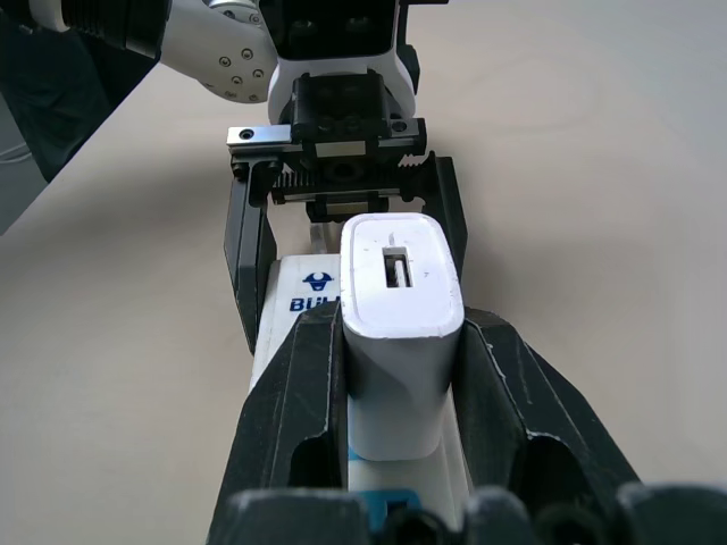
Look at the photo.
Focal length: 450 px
Does a 1 cm opening suffice to grasp the charger across its width? True or false? -> False.
depth of the charger -> It's about 8.3 cm away.
What's the real length of the charger, longest dimension? -> 5.9 cm end to end.
